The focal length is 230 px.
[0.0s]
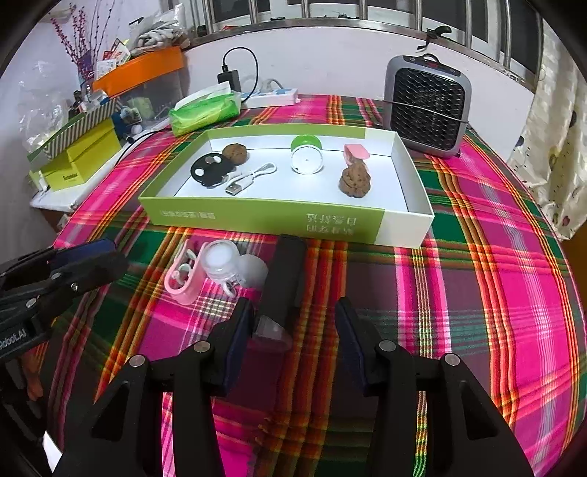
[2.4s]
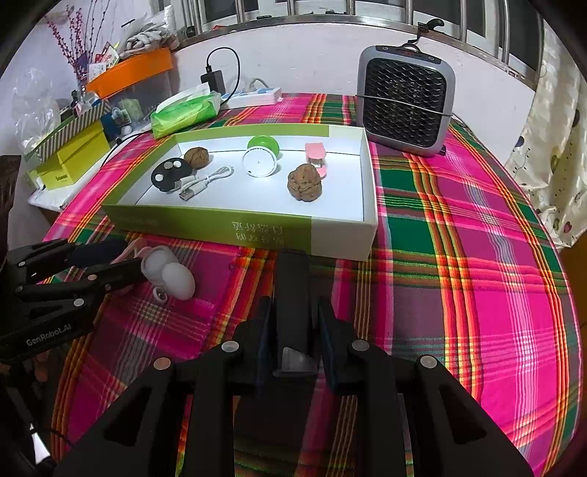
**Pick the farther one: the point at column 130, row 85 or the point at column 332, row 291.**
the point at column 130, row 85

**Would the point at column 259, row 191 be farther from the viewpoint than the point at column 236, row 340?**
yes

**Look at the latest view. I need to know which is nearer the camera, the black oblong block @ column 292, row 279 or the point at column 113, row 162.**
the black oblong block @ column 292, row 279

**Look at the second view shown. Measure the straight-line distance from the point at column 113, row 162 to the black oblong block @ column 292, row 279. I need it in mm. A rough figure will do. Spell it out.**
four hundred forty-two millimetres

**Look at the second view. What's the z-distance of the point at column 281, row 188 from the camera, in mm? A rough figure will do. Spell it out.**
one hundred ninety-eight millimetres

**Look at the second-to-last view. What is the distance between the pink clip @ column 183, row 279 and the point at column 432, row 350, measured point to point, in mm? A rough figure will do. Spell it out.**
one hundred sixty-seven millimetres

